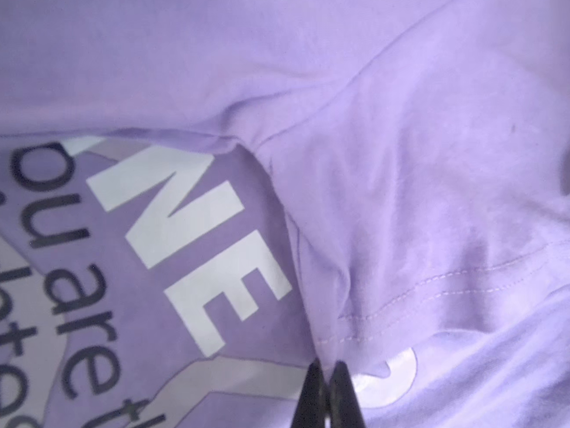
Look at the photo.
In gripper-forward terms, how far away is the lavender cloth t-shirt at pixel (421, 89) from the tips in millimeters? No need to be exact. Write numbers in words. Fifty-one millimetres
In the photo, does the lavender cloth t-shirt at pixel (421, 89) appear to the left of the hand? (Y/N) N
What's the vertical misalignment between the gripper heading and the lavender cloth t-shirt at pixel (421, 89), seen in the wrist cam in millimeters? No need to be exact. Write numbers in words. Seventy-eight millimetres up
